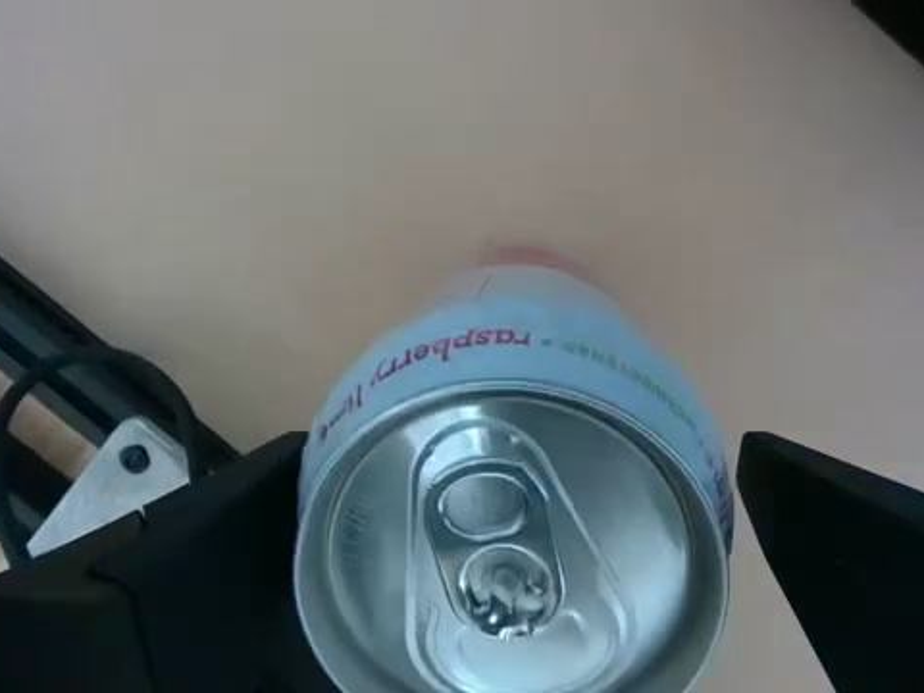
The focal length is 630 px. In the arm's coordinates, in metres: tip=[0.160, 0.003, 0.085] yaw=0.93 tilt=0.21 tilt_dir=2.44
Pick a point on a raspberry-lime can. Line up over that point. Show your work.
Raspberry-lime can: pixel (514, 549)
Going straight down, the gripper lands at: (529, 460)
Offset right in the image ~ -0.005 m
Offset up in the image ~ -0.002 m
Image right, in the arm's axes = (cos(yaw), sin(yaw)) = (cos(0.93), sin(0.93)) = (0.598, 0.802)
Image up, in the arm's axes = (-sin(yaw), cos(yaw)) = (-0.802, 0.598)
Move = offset right * image right + offset up * image up = -0.005 * (0.598, 0.802) + (-0.002) * (-0.802, 0.598) = (-0.001, -0.005) m
Target = tip + move = (0.160, 0.003) + (-0.001, -0.005) = (0.159, -0.002) m
Length of the move = sqrt((-0.001)**2 + (-0.005)**2) = 0.005 m
Lined up before moving (within 0.02 m)? 0.005 < 0.02, so yes
